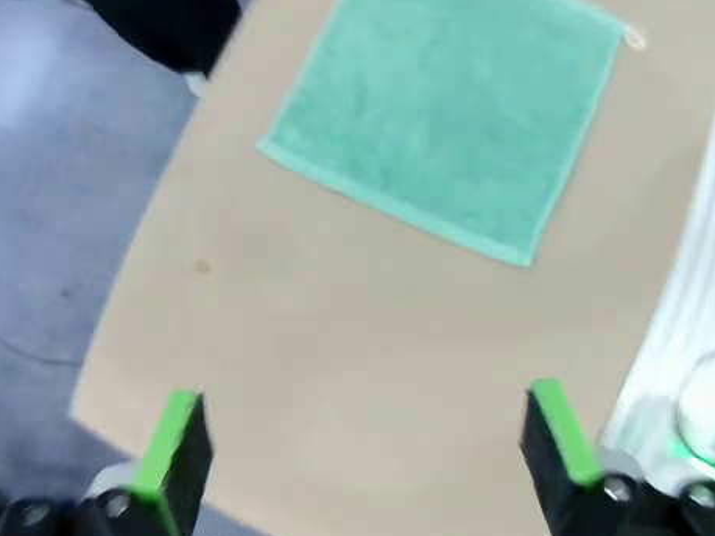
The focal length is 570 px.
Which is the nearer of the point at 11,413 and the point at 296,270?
the point at 296,270

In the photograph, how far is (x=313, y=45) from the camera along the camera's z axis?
25.82 inches

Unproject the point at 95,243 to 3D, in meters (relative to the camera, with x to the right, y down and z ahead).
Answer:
(-0.831, -0.071, 1.665)

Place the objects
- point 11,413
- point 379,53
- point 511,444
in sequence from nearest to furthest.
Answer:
point 511,444 → point 379,53 → point 11,413

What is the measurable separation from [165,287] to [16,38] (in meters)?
1.83

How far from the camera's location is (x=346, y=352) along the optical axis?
0.62 m

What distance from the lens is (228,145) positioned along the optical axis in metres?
0.66

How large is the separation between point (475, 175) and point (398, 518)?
397 millimetres

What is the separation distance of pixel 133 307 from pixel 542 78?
567 millimetres

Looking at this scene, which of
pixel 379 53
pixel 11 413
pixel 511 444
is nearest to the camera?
pixel 511 444

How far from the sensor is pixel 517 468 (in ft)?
1.92

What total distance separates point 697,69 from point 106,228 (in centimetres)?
162.7

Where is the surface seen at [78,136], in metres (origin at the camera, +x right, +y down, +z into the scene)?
(-0.938, -0.433, 1.705)

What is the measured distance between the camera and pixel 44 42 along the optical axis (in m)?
1.77

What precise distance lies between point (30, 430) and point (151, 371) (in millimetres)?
1411

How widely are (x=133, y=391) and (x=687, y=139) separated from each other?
74.2 cm

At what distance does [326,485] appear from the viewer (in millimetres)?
615

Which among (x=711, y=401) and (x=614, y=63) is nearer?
(x=614, y=63)

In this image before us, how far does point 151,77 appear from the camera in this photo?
66.03 inches

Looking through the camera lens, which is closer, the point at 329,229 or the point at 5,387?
the point at 329,229

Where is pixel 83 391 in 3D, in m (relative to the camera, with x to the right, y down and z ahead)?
(-0.359, 0.165, 0.671)

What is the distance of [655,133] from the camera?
0.59 m

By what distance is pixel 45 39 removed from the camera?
5.812 ft
